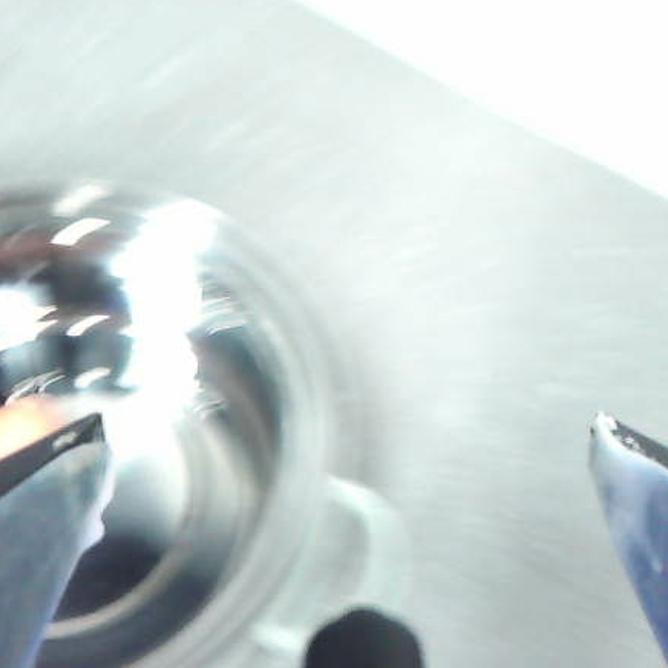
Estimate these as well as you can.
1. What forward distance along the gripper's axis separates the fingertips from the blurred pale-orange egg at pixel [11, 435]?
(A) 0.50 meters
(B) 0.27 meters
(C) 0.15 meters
C
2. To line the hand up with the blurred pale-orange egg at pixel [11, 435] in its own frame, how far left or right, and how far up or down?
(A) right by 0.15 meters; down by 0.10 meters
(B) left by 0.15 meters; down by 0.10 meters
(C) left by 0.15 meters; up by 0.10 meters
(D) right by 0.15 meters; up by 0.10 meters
B
